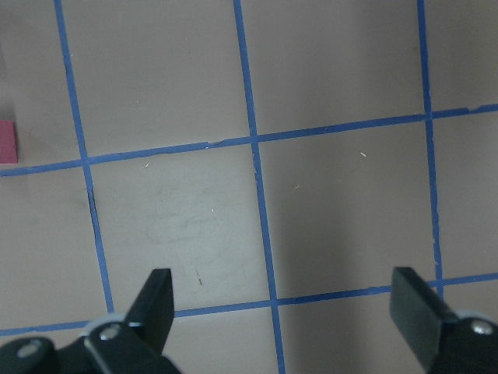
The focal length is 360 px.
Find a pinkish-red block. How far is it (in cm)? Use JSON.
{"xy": [8, 134], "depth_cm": 49.7}
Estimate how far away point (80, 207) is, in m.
0.52
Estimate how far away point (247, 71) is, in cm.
48.9
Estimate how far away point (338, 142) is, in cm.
49.8
